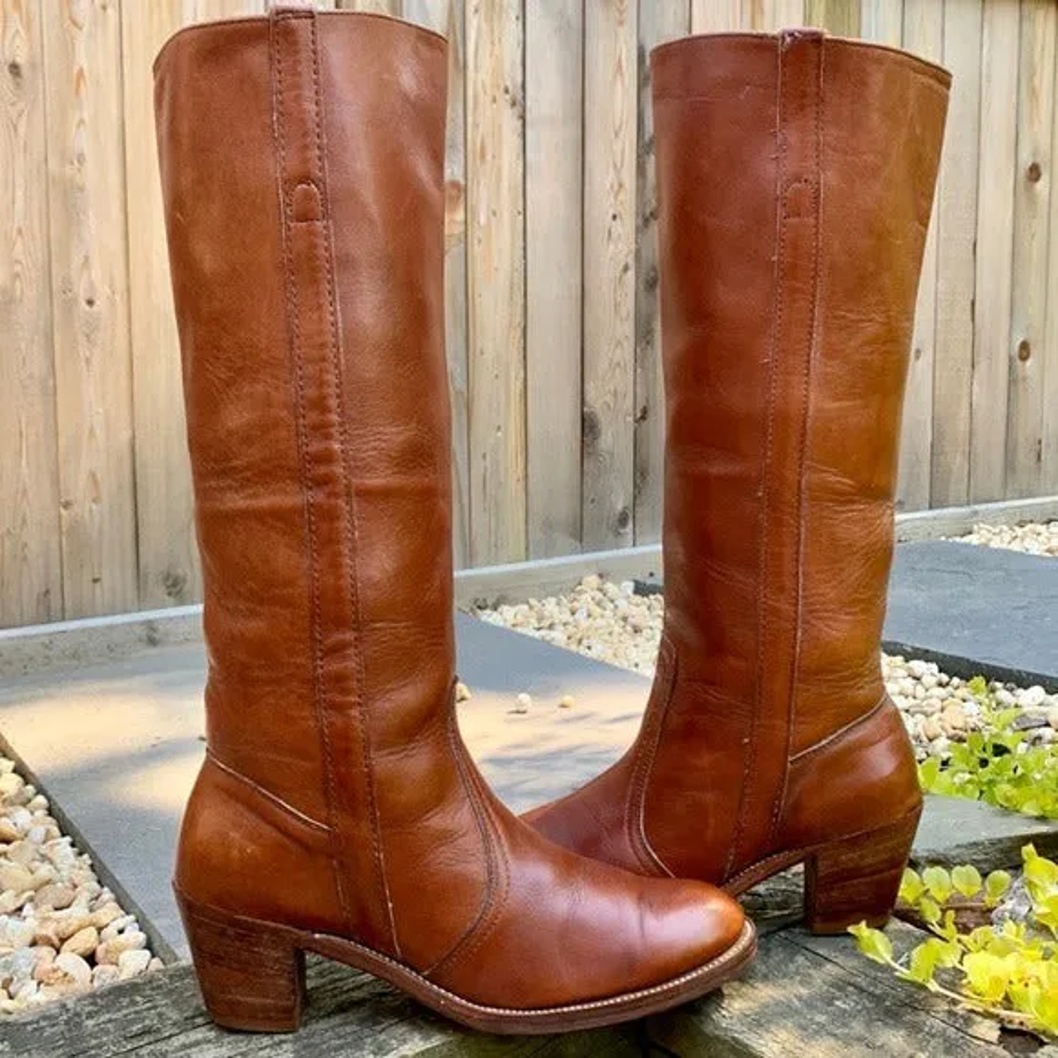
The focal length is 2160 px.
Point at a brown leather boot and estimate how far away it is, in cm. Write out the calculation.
Position in the image: (354, 571)
Edges: (245, 24), (456, 1016)
Size in pixels = √((456 - 245)² + (1016 - 24)²) = 1014 px
Actual size ≈ 45.6 cm
Depth = focal length · actual size / size in pixels = 2160 · 45.6 / 1014 = 97.1 cm
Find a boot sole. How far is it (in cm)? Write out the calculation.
Position in the image: (276, 978)
Edges: (199, 967), (730, 978)
Size in pixels = √((730 - 199)² + (978 - 967)²) = 531 px
Actual size ≈ 24.3 cm
Depth = focal length · actual size / size in pixels = 2160 · 24.3 / 531 = 98.8 cm
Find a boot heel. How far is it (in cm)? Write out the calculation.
Position in the image: (245, 971)
Edges: (177, 894), (296, 1027)
Size in pixels = √((296 - 177)² + (1027 - 894)²) = 178 px
Actual size ≈ 8.2 cm
Depth = focal length · actual size / size in pixels = 2160 · 8.2 / 178 = 99.5 cm
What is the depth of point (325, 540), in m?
0.959
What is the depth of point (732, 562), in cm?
106.1
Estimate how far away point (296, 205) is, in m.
0.937
